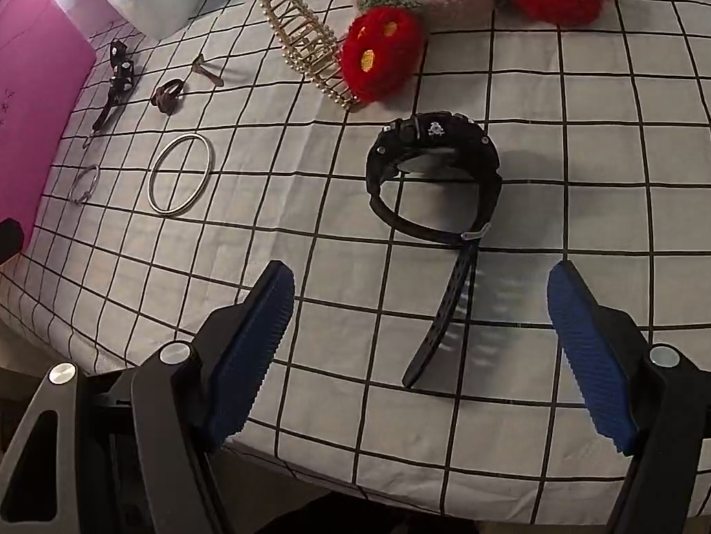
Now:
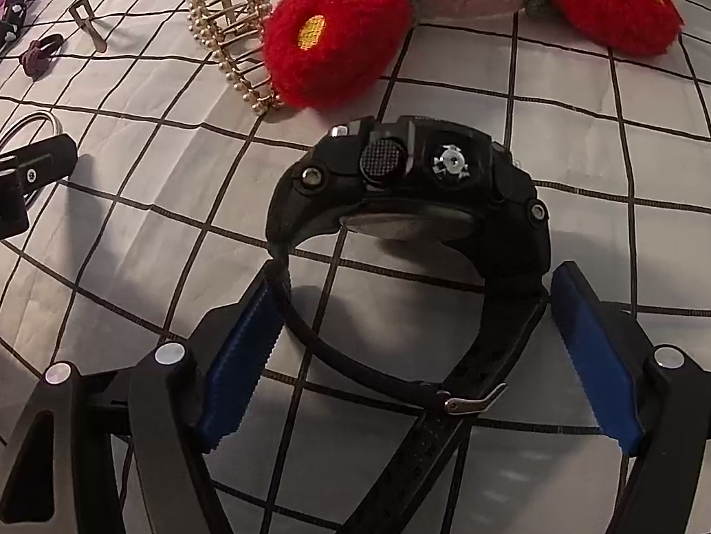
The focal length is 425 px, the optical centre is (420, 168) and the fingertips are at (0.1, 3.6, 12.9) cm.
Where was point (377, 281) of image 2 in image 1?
[424, 186]
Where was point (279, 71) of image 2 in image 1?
[354, 86]
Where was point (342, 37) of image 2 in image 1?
[386, 60]
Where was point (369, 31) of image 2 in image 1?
[400, 53]
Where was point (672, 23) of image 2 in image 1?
out of view
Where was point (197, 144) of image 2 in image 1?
[314, 133]
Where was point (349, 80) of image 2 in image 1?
[396, 82]
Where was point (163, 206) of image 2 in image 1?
[302, 171]
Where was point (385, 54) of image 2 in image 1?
[413, 61]
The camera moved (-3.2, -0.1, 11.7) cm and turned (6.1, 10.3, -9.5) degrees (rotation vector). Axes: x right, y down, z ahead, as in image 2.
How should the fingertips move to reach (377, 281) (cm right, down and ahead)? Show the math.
Match in image 1: (424, 186)
Lens distortion: small
Corrected for the turn = (424, 186) rotated by (-6.1, -10.3, 9.5) degrees = (340, 226)
Disparity in y = 226 - 281 = -55 px
Pixels from centre = 226 - 168 = 58 px
Depth = (focal length * move down - pixels from centre * move ahead) / disparity = (425 * (-0.1) - 58 * 11.7) / (-55) = (-42.5 - 678.6) / (-55) = -721.1 / (-55) = 13.1 cm
Right of the camera = (x - centre x) * depth / focal length = (377 - 420) * 13.1 / 425 = -1.3 cm
Down from the camera = (y - centre y) * depth / focal length = (281 - 168) * 13.1 / 425 = 3.5 cm
Offset = (right, down, depth) - fingertips = (-1.3, 3.5, 13.1) - (0.1, 3.6, 12.9) = (-1.4, -0.1, 0.2) cm
Is that point where the fingertips would close? yes
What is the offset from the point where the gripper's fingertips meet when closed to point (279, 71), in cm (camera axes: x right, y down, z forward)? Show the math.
Match in image 1: (354, 86)
Lens distortion: small
Corrected for the turn = (354, 86) rotated by (-6.1, -10.3, 9.5) degrees = (286, 113)
Disparity in y = 113 - 71 = 42 px
Pixels from centre = 113 - 168 = -55 px
Depth = (focal length * move down - pixels from centre * move ahead) / disparity = (425 * (-0.1) - (-55) * 11.7) / 42 = (-42.5 - (-643.5)) / 42 = 601 / 42 = 14.3 cm
Right of the camera ~ -5.1 cm
Down from the camera ~ -3.4 cm
Offset = (right, down, depth) - fingertips = (-5.1, -3.4, 14.3) - (0.1, 3.6, 12.9) = (-5.2, -7.0, 1.4) cm
Is that point where the fingertips would close? no
